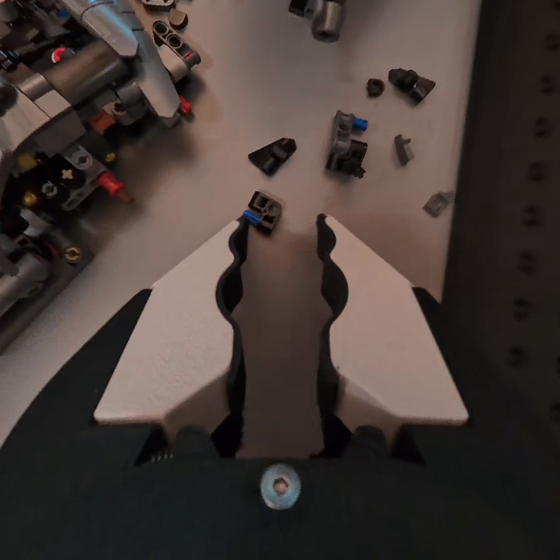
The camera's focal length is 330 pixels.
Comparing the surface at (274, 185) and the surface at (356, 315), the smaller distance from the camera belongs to the surface at (356, 315).
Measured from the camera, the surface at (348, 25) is 16.2 centimetres away.
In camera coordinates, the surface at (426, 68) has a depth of 16.6 centimetres.
